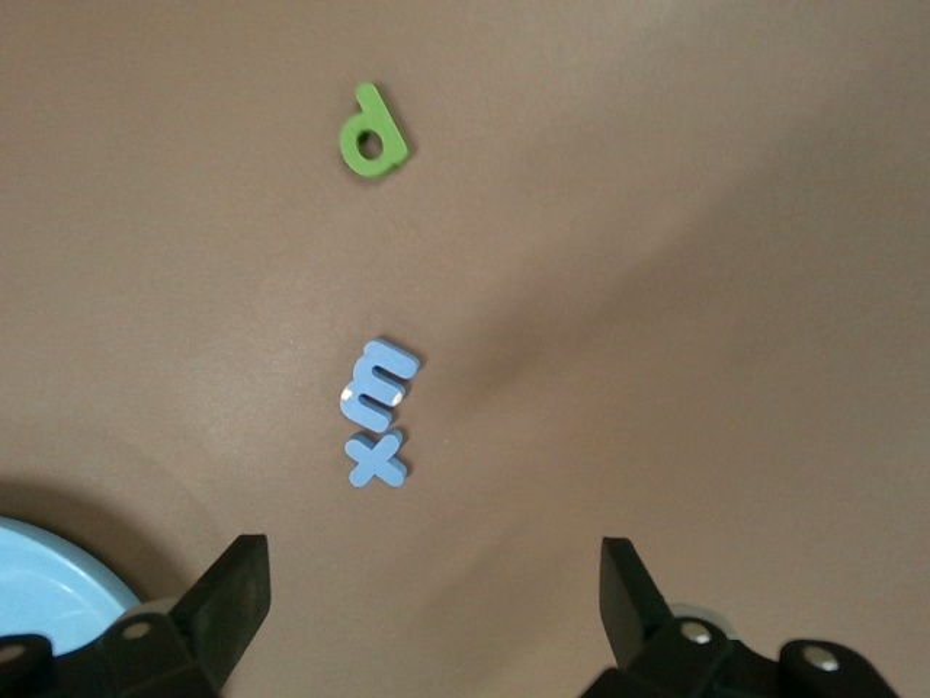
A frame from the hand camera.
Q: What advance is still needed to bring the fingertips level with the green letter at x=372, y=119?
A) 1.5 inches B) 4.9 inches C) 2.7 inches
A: C
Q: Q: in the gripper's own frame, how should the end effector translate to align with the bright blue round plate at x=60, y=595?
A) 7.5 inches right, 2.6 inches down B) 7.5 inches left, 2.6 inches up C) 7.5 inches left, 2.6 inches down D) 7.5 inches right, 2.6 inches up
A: C
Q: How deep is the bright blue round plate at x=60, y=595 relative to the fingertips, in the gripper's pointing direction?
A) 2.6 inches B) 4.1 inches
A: B
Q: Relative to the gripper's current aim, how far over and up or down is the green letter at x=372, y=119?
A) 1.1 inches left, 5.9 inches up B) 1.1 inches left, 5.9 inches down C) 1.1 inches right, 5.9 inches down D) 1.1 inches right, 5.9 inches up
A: A
